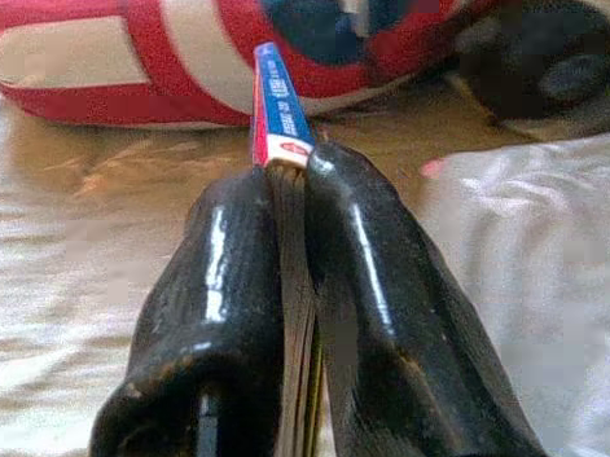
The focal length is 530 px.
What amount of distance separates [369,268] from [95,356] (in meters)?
0.467

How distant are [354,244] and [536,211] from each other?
44.3 cm

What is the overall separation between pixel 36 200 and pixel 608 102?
710 mm

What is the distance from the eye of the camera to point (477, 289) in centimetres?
45.4

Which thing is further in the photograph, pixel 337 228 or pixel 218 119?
pixel 218 119

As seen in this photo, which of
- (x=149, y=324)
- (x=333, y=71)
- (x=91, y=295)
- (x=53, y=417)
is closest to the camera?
(x=149, y=324)

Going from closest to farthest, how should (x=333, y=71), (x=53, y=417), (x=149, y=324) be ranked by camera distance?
(x=149, y=324)
(x=53, y=417)
(x=333, y=71)

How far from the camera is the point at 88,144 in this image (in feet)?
2.215

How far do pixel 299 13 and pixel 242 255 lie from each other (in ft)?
1.821

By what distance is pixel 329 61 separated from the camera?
0.588 metres

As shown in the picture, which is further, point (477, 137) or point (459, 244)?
point (477, 137)

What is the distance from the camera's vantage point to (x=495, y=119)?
67.5 cm

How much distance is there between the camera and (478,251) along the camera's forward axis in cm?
46.9

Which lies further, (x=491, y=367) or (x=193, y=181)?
(x=193, y=181)

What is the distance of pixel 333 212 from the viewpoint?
0.238 feet

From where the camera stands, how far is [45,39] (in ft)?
1.893

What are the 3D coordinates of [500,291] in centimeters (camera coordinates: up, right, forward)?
(-5.1, 15.7, 43.5)

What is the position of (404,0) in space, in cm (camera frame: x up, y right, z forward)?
(26.1, 11.3, 58.6)

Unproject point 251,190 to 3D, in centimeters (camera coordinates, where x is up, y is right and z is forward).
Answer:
(0.5, -0.8, 7.5)

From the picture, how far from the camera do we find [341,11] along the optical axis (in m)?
0.575

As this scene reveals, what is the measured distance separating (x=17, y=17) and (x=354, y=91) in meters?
0.415

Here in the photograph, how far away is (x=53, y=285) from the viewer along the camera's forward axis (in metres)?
0.523

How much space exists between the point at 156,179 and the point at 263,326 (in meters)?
0.605
